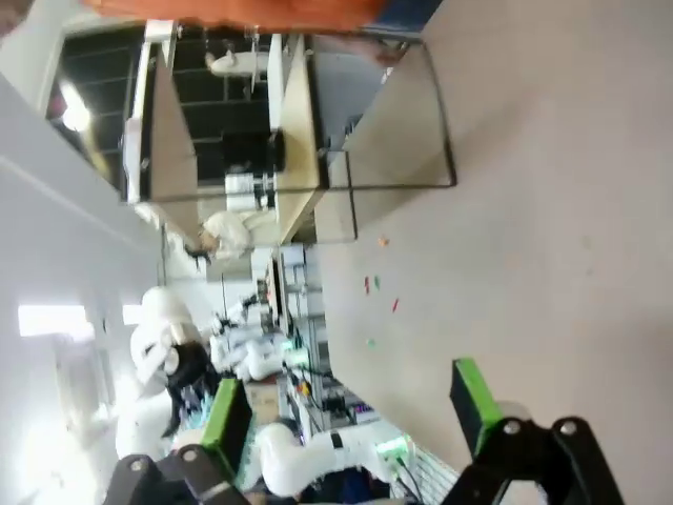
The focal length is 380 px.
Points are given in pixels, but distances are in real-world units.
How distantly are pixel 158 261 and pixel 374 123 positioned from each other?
17.170 feet

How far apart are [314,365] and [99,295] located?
2209mm

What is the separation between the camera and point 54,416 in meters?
1.904

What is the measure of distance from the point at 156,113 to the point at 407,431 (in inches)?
23.57

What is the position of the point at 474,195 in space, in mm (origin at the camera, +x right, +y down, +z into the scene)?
(145, -68, 379)

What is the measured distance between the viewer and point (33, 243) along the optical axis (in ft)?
6.477

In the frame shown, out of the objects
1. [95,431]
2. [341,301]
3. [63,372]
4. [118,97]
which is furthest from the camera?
[118,97]

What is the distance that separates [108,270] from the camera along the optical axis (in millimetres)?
3308

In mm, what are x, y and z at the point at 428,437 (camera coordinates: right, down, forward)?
(138, 268, 519)

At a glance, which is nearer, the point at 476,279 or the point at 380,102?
the point at 476,279

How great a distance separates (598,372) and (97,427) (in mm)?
3416

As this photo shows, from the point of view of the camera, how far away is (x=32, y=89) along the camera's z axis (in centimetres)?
319.3

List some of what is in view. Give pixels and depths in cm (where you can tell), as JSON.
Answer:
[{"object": "shelf", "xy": [294, 137]}, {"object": "table", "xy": [546, 210], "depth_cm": 28.1}]

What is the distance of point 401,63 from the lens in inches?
19.72

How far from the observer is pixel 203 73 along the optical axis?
5.068m

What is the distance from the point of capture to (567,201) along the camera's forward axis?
25.7cm

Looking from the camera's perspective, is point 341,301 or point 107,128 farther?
point 107,128

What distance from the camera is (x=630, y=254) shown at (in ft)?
0.665
